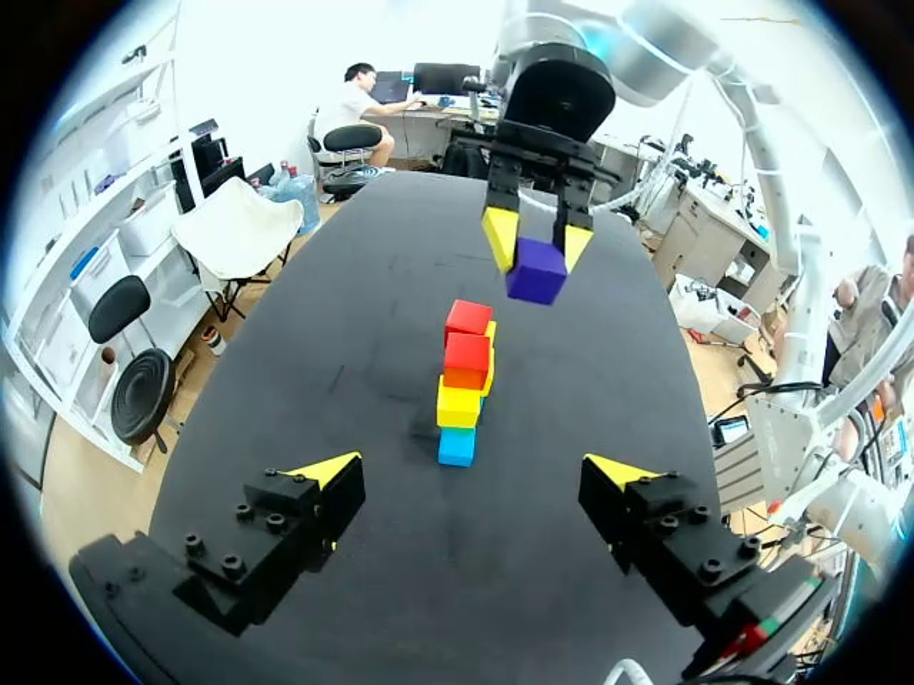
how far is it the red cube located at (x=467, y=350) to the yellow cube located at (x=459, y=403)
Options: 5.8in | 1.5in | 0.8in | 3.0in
1.5in
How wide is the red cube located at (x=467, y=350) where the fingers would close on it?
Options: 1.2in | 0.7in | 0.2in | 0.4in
1.2in
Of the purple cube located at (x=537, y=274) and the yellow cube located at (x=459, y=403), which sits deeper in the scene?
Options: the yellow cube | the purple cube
the yellow cube
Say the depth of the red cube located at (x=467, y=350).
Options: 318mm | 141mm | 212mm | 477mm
212mm
